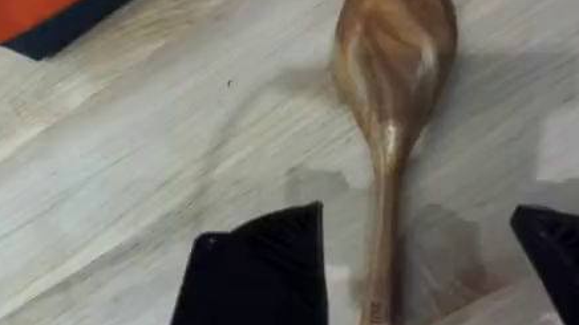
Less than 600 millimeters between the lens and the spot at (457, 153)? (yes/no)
yes
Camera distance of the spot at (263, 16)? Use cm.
29.3 centimeters
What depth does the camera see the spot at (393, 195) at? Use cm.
26.9 centimeters
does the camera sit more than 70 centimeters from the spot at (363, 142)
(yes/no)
no
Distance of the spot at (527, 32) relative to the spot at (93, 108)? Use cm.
26.6 centimeters
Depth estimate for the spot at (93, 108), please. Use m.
0.321 meters
